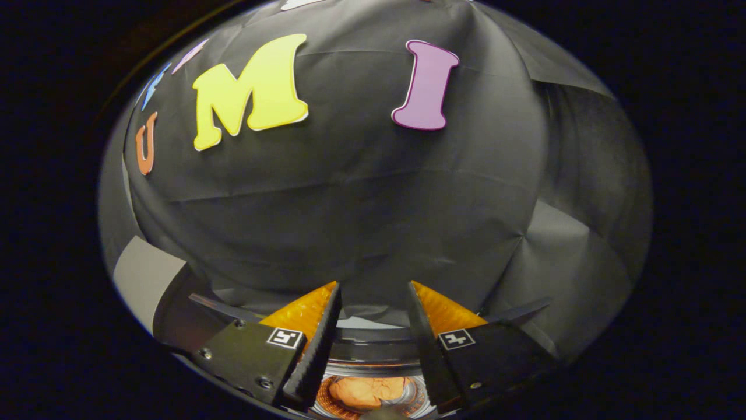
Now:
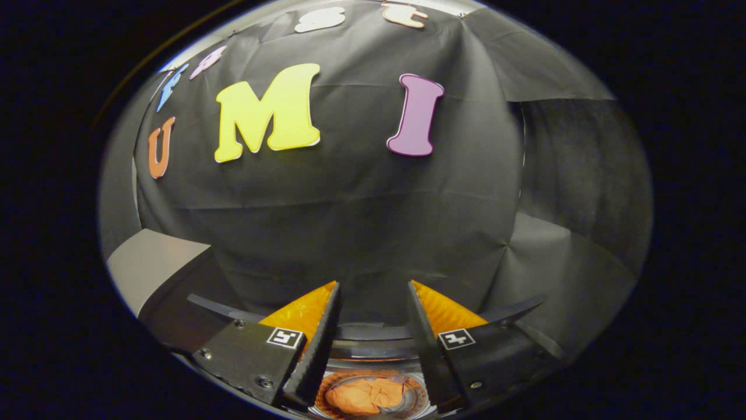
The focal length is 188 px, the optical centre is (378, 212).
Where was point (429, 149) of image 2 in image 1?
[442, 123]
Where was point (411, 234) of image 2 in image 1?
[418, 218]
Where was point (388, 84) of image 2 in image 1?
[392, 49]
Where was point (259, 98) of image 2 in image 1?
[236, 77]
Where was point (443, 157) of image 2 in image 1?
[457, 133]
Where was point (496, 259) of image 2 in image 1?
[509, 249]
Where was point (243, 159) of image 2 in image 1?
[223, 144]
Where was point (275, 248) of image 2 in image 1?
[270, 236]
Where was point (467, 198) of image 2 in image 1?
[482, 181]
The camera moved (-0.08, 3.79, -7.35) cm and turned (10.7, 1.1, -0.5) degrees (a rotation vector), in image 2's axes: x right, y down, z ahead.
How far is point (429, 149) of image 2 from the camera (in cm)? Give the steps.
Same point in image 1: (442, 123)
Lens distortion: too large to triangulate
Depth ≈ 50.6 cm
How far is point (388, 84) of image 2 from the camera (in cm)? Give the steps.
Same point in image 1: (392, 49)
Lens distortion: too large to triangulate
Depth ≈ 40.1 cm
